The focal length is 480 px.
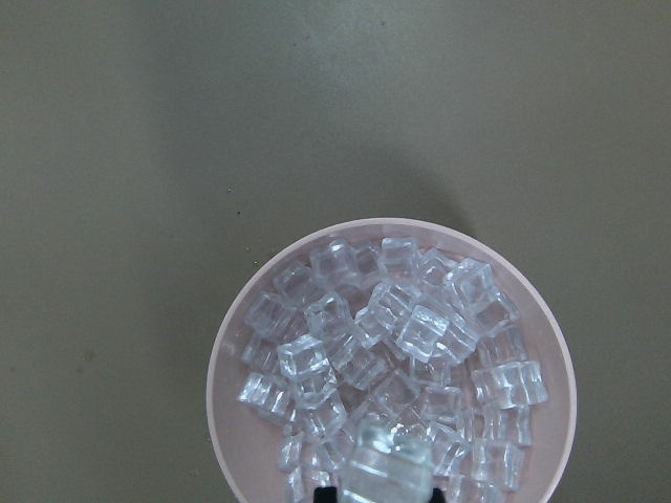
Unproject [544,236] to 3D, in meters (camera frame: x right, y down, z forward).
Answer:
(0.149, -0.010, 0.348)

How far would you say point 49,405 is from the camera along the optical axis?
379 millimetres

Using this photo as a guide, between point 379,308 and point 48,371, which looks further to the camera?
point 48,371

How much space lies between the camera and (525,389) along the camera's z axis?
0.930 ft

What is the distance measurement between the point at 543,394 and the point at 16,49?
44.6 cm

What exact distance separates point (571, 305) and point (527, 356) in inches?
3.23

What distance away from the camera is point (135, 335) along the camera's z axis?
372 mm

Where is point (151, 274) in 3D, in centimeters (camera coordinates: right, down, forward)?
(-14.1, 1.8, 37.0)

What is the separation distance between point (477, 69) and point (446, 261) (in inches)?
6.04

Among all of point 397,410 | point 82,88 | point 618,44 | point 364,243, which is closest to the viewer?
point 364,243

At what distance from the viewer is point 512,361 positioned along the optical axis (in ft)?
0.958

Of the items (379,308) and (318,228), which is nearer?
(379,308)

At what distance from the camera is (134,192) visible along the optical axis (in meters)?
0.369

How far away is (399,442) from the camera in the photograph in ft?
0.540

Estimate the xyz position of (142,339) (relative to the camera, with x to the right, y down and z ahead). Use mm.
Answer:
(-149, 68, 372)

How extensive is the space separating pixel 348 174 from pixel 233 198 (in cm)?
8.8

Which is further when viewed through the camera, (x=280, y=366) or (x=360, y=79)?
(x=360, y=79)

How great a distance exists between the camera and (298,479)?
0.303 meters

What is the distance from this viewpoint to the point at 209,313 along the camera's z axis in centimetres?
36.8

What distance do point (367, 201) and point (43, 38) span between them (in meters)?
0.279

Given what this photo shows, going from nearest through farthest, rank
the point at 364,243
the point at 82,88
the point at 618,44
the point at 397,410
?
the point at 364,243 < the point at 397,410 < the point at 618,44 < the point at 82,88

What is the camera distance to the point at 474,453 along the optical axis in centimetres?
29.1

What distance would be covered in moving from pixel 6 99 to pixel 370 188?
29.0cm
